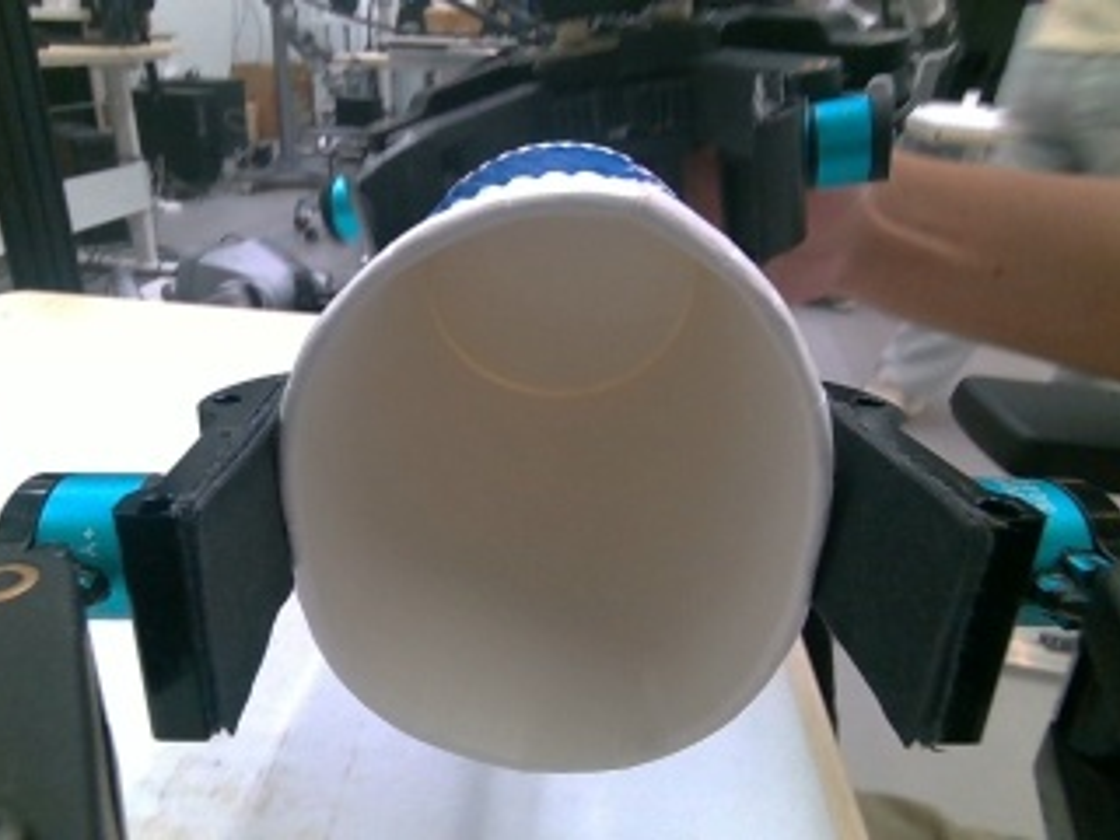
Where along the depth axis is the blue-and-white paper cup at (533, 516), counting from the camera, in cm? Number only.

9.4

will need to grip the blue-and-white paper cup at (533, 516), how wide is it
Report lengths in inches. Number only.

2.5

